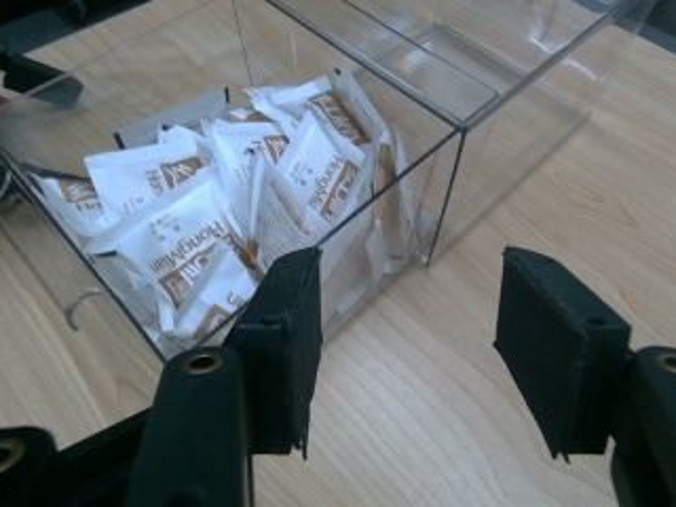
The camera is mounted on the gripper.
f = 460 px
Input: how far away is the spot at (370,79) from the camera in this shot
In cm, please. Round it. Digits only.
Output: 21
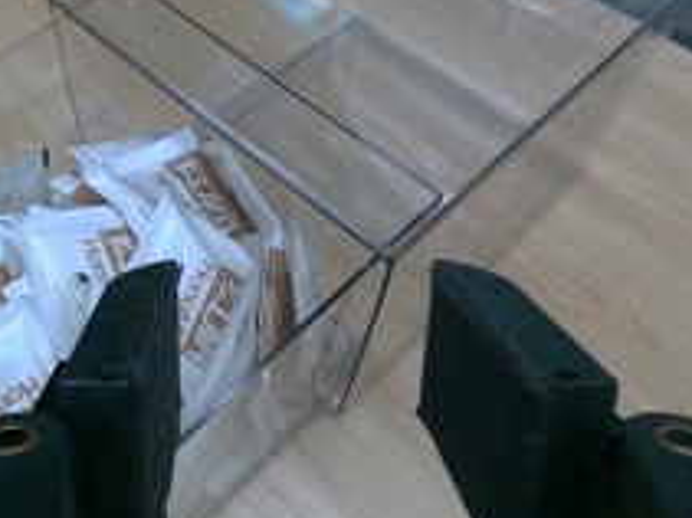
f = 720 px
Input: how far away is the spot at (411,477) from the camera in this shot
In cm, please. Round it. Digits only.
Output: 27
